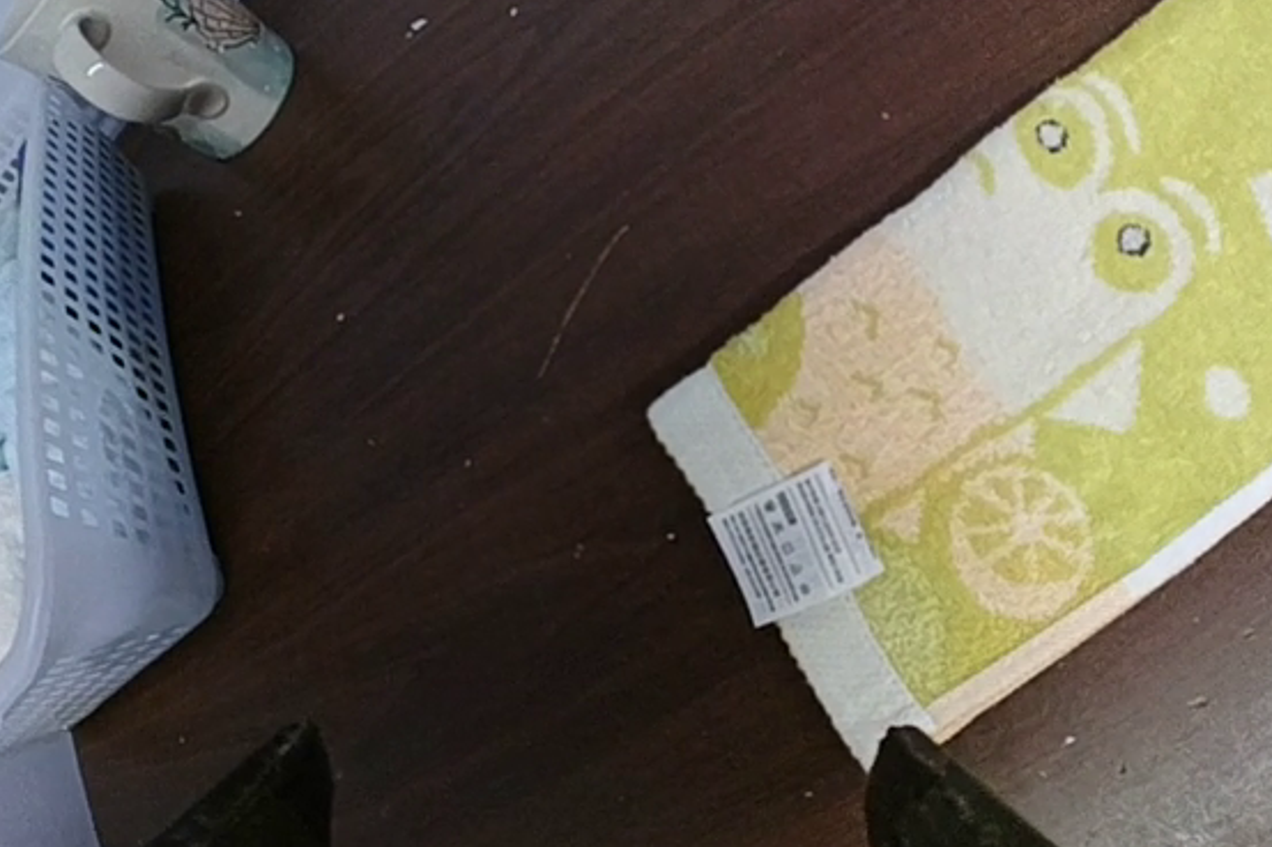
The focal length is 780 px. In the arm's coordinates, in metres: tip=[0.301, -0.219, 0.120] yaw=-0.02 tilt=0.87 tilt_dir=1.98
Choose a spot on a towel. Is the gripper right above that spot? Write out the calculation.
Towel: pixel (1043, 374)
Spot straight below the gripper: (781, 706)
Gap right in the image ≈ 0.074 m
Gap up in the image ≈ 0.077 m
Image right, in the arm's axes = (cos(yaw), sin(yaw)) = (cos(-0.02), sin(-0.02)) = (1.000, -0.020)
Image up, in the arm's axes = (-sin(yaw), cos(yaw)) = (0.020, 1.000)
Move = gap right × image right + gap up × image up = 0.074 × (1.000, -0.020) + 0.077 × (0.020, 1.000) = (0.076, 0.076) m
Goal = tip + move = (0.301, -0.219) + (0.076, 0.076) = (0.377, -0.143) m
Distance to move = √(0.076² + 0.076²) = 0.107 m
Lined up (within 0.02 m)? 0.107 ≥ 0.02, so no
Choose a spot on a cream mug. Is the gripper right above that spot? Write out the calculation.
Cream mug: pixel (118, 17)
Spot straight below the gripper: (781, 706)
Gap right in the image ≈ -0.226 m
Gap up in the image ≈ 0.252 m
Image right, in the arm's axes = (cos(yaw), sin(yaw)) = (cos(-0.02), sin(-0.02)) = (1.000, -0.020)
Image up, in the arm's axes = (-sin(yaw), cos(yaw)) = (0.020, 1.000)
Move = gap right × image right + gap up × image up = -0.226 × (1.000, -0.020) + 0.252 × (0.020, 1.000) = (-0.221, 0.257) m
Goal = tip + move = (0.301, -0.219) + (-0.221, 0.257) = (0.080, 0.038) m
Distance to move = √((-0.221)² + 0.257²) = 0.339 m
Lined up (within 0.02 m)? 0.339 ≥ 0.02, so no
